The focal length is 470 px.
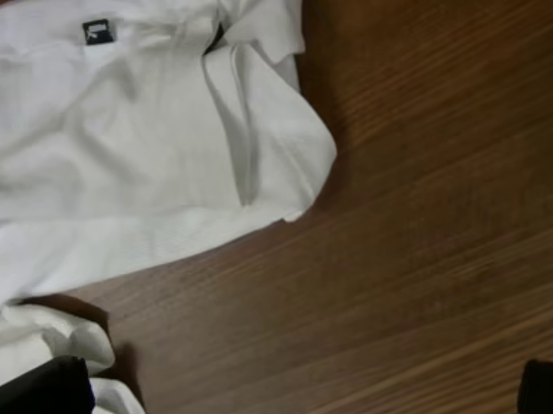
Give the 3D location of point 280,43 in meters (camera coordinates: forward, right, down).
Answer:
(0.254, 0.003, -0.088)

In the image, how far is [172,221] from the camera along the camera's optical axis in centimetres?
28.1

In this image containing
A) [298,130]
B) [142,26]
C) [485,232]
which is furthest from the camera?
[142,26]

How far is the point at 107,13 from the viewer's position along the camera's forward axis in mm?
281

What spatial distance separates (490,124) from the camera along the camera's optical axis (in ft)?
0.749

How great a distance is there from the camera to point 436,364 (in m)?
0.245

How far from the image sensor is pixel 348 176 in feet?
0.820

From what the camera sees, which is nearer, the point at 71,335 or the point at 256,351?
the point at 256,351

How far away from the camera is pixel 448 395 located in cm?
24.5

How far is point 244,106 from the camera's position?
0.263 metres

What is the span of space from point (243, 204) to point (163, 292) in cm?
7.4

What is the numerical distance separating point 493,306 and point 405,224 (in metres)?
0.062

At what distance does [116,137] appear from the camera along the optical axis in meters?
0.286

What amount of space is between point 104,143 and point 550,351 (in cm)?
27.4

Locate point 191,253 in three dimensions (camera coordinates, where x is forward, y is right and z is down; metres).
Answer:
(0.279, -0.049, 0.027)

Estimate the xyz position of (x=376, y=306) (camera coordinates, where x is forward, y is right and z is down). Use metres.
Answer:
(0.252, 0.054, 0.054)

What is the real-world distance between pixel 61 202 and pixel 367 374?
212 mm

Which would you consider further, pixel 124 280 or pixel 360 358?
pixel 124 280

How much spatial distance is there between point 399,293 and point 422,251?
0.026 m

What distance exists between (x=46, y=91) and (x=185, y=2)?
0.343ft

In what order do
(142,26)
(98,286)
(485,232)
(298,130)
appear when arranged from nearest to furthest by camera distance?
(485,232), (298,130), (142,26), (98,286)

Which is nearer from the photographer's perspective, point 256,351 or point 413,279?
point 413,279

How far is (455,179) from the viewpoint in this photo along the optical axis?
23.5 centimetres
